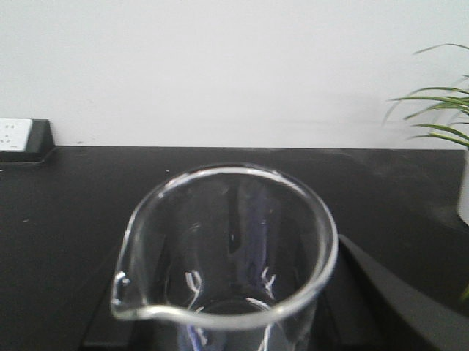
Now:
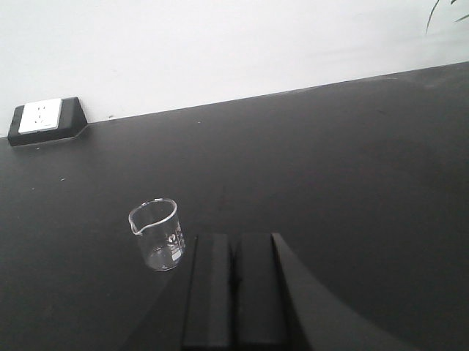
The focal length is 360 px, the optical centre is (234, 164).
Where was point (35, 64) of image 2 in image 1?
[11, 82]
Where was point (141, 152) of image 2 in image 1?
[108, 198]
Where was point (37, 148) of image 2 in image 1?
[0, 169]
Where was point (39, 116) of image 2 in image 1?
[7, 135]
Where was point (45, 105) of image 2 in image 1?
[14, 124]
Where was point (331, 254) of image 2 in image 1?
out of view
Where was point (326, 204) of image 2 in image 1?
hidden
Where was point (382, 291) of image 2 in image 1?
out of view
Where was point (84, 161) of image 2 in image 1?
[50, 197]
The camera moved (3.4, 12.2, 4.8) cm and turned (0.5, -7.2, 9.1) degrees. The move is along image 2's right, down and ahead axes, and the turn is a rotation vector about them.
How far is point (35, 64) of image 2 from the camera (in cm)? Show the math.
Same point in image 1: (11, 82)
Lens distortion: small
Corrected for the turn = (11, 82) rotated by (-0.5, 7.2, -9.1) degrees = (61, 121)
Parallax in y = 121 − 64 = 57 px
Pixels from centre = 121 − 164 = -43 px
Depth = (focal length × move down − pixels from centre × move ahead) / parallax = (360 × 12.2 − (-43) × 4.8) / 57 = (4392 − (-206.4)) / 57 = 4598.4 / 57 = 80.7 cm
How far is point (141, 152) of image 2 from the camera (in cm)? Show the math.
Same point in image 1: (108, 198)
Lens distortion: small
Corrected for the turn = (108, 198) rotated by (-0.5, 7.2, -9.1) degrees = (163, 215)
Parallax in y = 215 − 152 = 63 px
Pixels from centre = 215 − 164 = 51 px
Depth = (focal length × move down − pixels from centre × move ahead) / parallax = (360 × 12.2 − 51 × 4.8) / 63 = (4392 − 244.8) / 63 = 4147.2 / 63 = 65.8 cm
